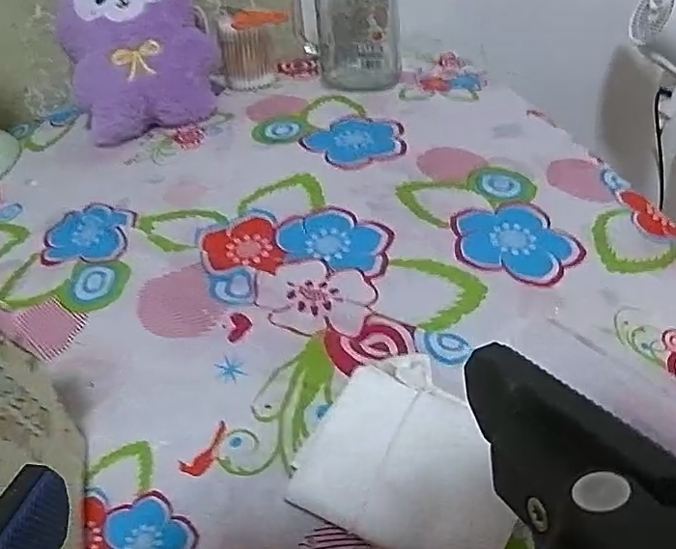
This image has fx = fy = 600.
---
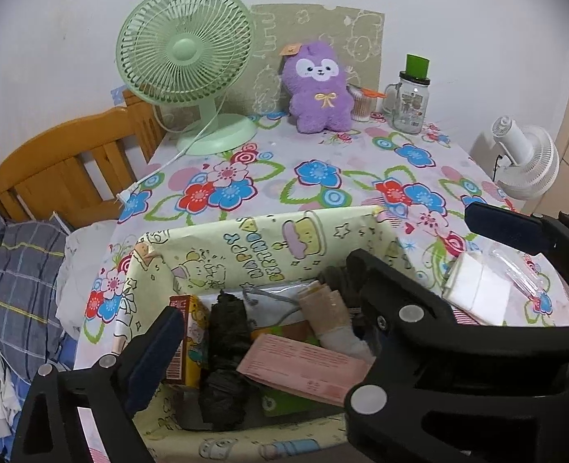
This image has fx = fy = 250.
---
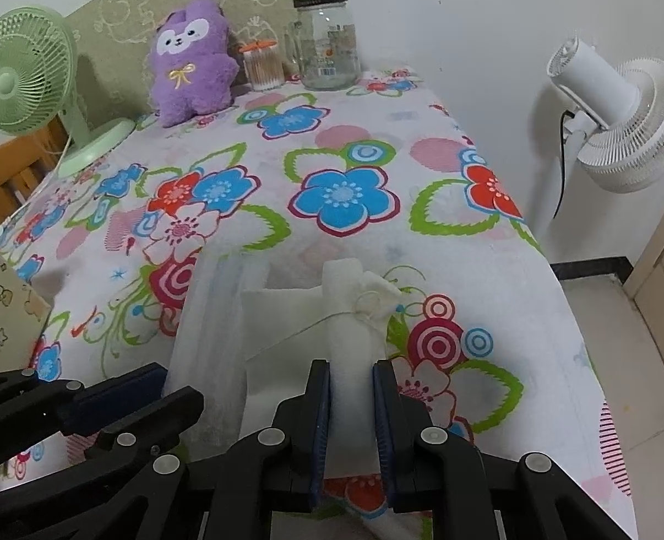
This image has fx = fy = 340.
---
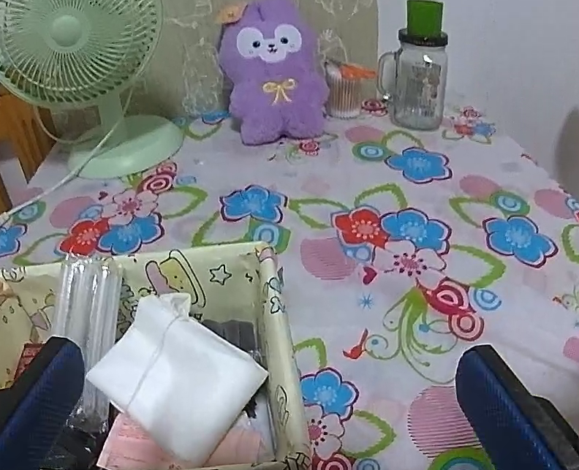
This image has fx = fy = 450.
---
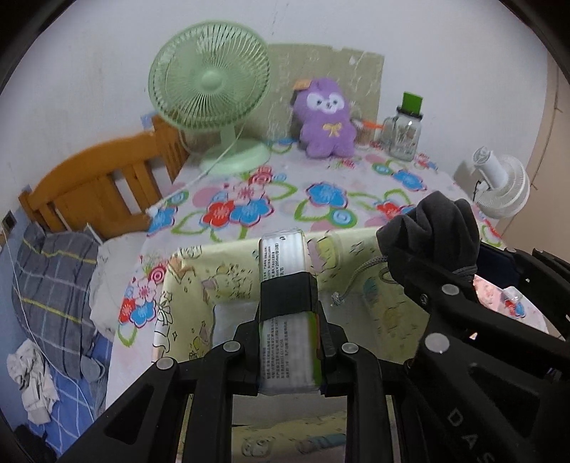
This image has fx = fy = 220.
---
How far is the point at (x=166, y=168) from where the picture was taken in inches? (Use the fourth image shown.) The point at (x=166, y=168) sits about 22.7 in away.
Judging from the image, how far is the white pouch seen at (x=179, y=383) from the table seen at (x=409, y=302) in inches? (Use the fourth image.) Roughly 8.3 in.
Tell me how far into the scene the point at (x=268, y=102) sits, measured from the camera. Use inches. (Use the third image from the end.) I'd say 16.8 in.
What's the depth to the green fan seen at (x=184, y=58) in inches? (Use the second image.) 11.0 in or so.
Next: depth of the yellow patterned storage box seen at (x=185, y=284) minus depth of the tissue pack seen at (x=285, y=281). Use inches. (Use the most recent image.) Roughly 3.2 in farther from the camera.
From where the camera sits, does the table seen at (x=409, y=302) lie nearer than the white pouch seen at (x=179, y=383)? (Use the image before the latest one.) No
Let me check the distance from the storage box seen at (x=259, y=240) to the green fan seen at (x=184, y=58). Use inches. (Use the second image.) approx 11.7 in
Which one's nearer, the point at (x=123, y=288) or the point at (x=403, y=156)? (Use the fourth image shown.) The point at (x=123, y=288), I think.
